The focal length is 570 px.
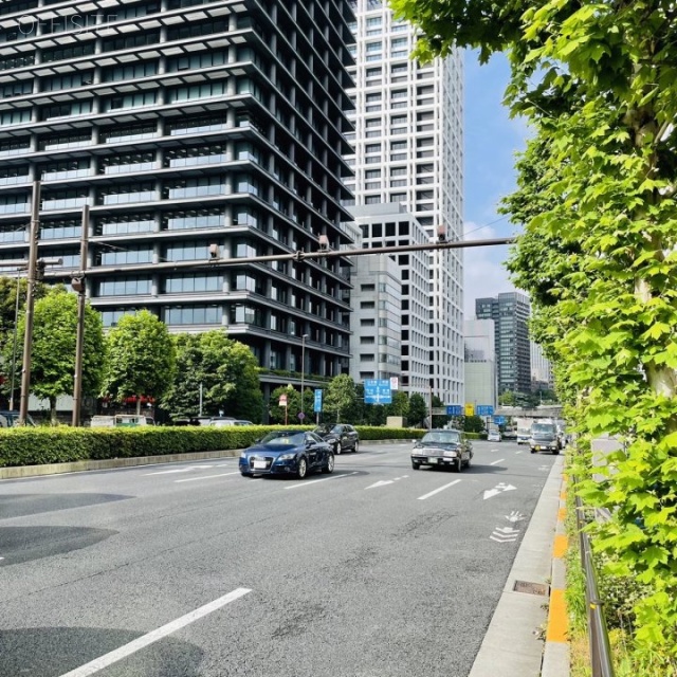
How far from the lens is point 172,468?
20.4 m

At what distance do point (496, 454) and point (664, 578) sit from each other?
34.6 meters

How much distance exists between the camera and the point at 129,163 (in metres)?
63.6

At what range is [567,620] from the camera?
16.3 feet

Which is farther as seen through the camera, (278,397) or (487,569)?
(278,397)

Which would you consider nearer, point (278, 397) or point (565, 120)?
point (565, 120)

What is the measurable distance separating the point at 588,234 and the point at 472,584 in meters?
4.52

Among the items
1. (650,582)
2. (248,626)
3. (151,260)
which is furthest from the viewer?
(151,260)

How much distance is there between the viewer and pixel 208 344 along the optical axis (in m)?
53.5

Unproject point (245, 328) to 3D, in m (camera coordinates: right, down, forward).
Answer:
(-9.40, -1.02, 57.62)

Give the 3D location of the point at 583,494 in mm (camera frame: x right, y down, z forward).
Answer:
(1422, 906, 3293)

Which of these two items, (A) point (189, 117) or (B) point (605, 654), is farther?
(A) point (189, 117)

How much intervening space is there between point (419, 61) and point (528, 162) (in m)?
13.6

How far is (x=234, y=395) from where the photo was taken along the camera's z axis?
170 ft

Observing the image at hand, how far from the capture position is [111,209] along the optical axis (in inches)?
2429

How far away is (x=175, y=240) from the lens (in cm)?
6069

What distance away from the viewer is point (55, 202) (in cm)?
6475

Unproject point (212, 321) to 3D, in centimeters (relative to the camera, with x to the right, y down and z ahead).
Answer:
(-1327, -183, 5956)

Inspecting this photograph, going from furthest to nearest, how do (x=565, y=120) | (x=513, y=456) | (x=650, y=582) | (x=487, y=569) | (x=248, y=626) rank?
1. (x=513, y=456)
2. (x=487, y=569)
3. (x=248, y=626)
4. (x=565, y=120)
5. (x=650, y=582)

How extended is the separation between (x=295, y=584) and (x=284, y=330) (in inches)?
2450

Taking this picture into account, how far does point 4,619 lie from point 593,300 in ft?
17.7

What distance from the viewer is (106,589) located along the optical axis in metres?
5.82

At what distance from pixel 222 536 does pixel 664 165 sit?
7491mm
